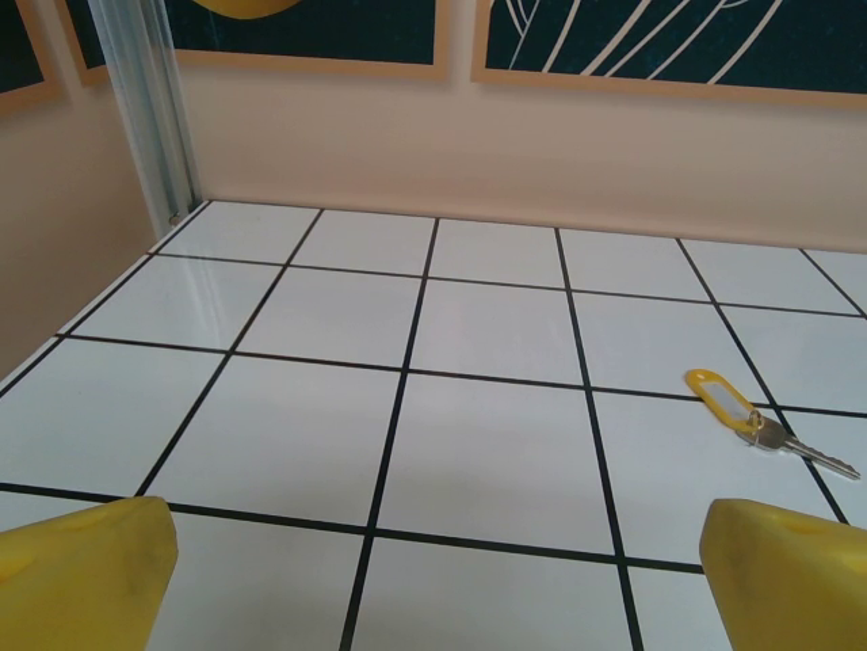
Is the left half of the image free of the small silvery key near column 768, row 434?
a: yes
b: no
a
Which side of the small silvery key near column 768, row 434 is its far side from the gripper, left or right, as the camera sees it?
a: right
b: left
a
